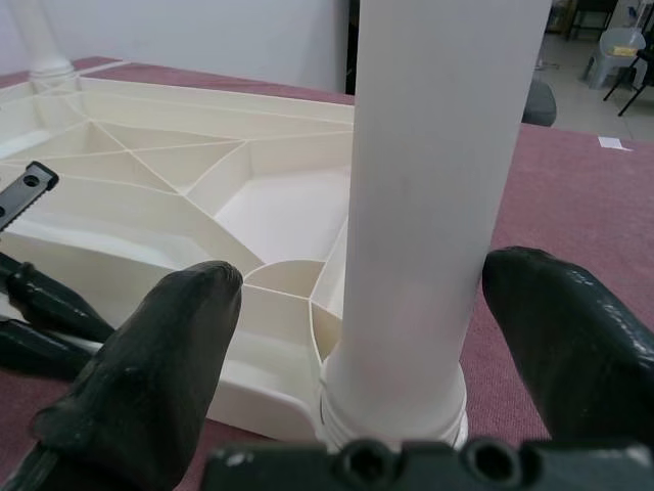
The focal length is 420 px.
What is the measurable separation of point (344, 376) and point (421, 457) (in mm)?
60

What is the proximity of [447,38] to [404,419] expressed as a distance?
9.1 cm

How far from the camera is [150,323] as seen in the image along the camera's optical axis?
0.067 m

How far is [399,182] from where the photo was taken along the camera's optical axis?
0.083 metres

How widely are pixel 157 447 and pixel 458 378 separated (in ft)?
0.273

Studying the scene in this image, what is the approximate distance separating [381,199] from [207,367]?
4.7 cm

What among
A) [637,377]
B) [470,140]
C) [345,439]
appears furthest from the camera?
[345,439]

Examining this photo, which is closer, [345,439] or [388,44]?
[388,44]

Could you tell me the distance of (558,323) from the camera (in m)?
0.073

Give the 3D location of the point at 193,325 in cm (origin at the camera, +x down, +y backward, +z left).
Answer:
(1.5, -7.2, 2.3)

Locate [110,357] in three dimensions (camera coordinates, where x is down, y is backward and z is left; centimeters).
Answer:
(1.7, -6.2, 3.2)

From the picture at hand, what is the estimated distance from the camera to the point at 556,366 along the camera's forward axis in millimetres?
73

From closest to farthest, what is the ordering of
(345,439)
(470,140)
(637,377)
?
1. (637,377)
2. (470,140)
3. (345,439)

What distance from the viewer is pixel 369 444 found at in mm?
54

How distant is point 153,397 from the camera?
0.061 meters

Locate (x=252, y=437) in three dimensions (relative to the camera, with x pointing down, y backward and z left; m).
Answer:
(0.081, -0.171, 0.031)

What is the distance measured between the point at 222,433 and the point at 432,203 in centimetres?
14.0

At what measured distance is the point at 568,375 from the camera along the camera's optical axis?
0.070m

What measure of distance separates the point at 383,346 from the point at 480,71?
63 mm

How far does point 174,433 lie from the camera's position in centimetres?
6.5

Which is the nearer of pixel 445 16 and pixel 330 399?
pixel 445 16

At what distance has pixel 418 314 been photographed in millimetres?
94
